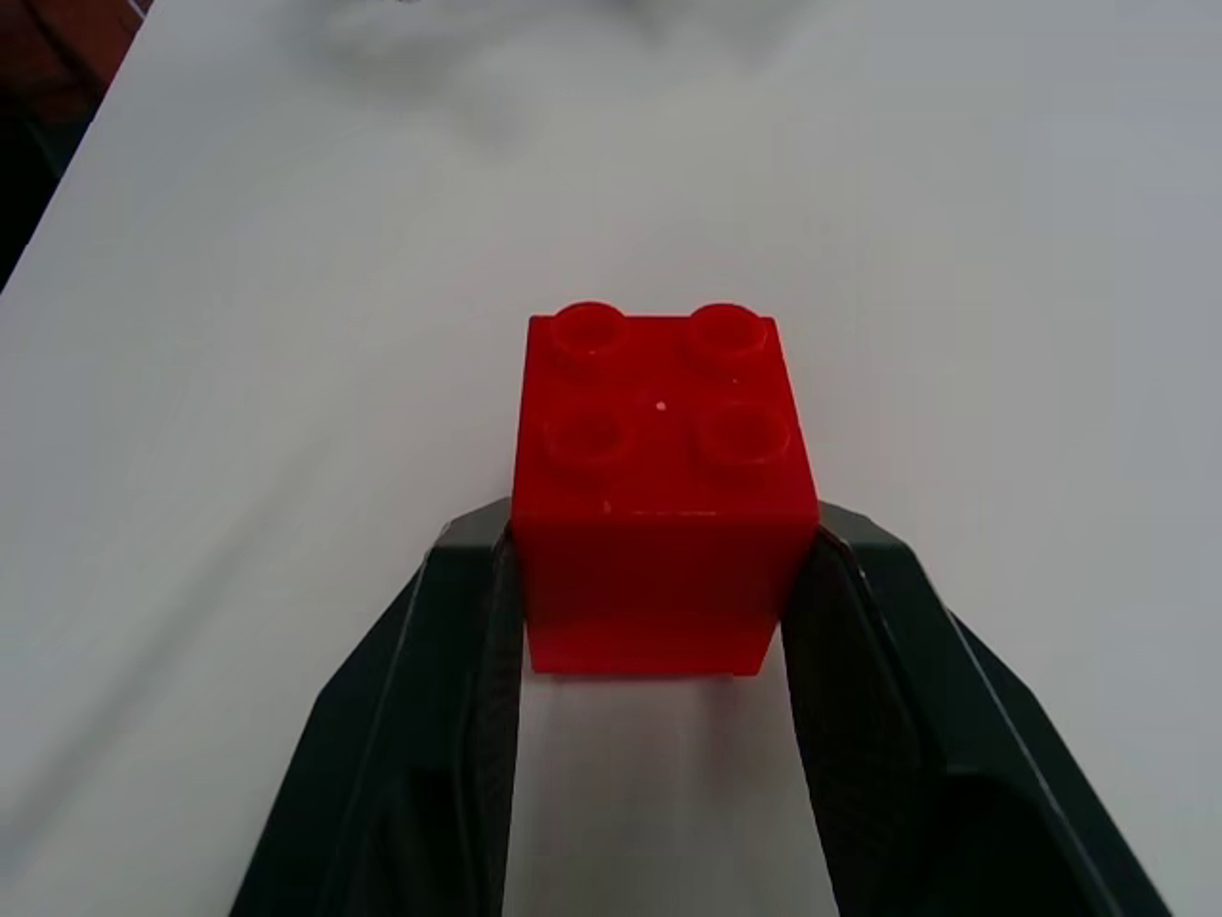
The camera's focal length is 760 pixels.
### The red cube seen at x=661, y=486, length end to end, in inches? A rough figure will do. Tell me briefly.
End to end, the red cube seen at x=661, y=486 spans about 2 in.

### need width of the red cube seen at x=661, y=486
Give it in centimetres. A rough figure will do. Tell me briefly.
For the red cube seen at x=661, y=486, the width is 3 cm.

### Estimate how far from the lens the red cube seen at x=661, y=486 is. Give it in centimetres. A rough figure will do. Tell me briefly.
In camera coordinates, the red cube seen at x=661, y=486 has a depth of 8 cm.

